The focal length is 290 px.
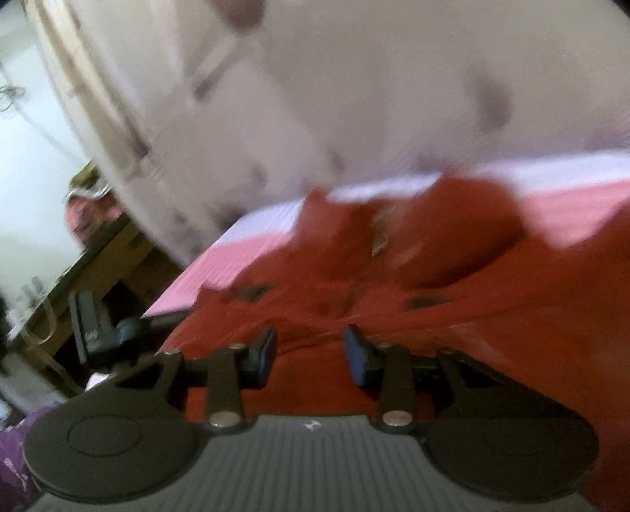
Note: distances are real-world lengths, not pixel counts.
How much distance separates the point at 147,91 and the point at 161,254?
2.223 ft

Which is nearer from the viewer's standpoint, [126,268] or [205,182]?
[205,182]

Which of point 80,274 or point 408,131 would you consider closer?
point 408,131

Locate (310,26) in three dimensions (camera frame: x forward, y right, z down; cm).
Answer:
(24.3, -0.7, -26.9)

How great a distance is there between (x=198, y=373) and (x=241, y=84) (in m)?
0.460

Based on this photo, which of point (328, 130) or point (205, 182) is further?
point (205, 182)

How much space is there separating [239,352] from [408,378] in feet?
0.181

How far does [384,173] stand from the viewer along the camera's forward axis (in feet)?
1.283

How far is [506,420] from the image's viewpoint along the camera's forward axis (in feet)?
0.163

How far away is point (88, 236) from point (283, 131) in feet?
3.168

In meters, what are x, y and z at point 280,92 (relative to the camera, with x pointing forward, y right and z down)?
(0.363, -0.053, -0.252)

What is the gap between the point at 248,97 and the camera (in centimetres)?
41.3

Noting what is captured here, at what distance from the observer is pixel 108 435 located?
0.042 m

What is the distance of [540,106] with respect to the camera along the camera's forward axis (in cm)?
18.7

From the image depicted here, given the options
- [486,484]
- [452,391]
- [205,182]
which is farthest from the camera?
[205,182]

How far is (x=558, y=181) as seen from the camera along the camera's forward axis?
8.57 inches

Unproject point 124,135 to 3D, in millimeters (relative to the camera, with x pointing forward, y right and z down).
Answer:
(629, -543, -375)

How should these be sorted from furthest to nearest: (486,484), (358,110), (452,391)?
(358,110) > (452,391) > (486,484)

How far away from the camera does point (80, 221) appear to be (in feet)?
2.810

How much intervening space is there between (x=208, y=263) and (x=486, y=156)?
0.565 m

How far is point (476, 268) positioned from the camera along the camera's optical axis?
0.173 m

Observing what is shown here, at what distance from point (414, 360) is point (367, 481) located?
5.5cm

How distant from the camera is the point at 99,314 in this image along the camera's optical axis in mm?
264
